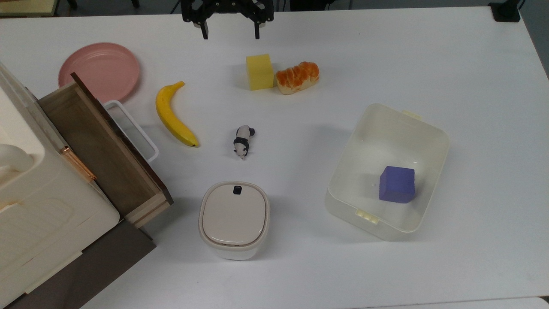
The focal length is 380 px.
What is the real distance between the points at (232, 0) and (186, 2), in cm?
7.5
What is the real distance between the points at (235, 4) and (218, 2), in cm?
2.6
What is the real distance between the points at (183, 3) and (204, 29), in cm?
6.4
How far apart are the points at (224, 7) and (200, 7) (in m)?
0.050
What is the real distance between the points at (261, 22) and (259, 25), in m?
0.013
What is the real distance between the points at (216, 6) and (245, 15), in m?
0.050
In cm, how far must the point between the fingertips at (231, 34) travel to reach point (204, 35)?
4.9
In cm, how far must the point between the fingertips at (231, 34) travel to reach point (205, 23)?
5.0
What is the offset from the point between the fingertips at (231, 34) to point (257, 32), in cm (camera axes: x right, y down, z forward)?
4.8, 0.3, -1.9
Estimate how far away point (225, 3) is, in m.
0.615
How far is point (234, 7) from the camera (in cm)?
61.1
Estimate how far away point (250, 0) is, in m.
0.640
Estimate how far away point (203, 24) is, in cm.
65.9
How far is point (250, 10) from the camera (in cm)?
63.0
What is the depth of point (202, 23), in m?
0.660
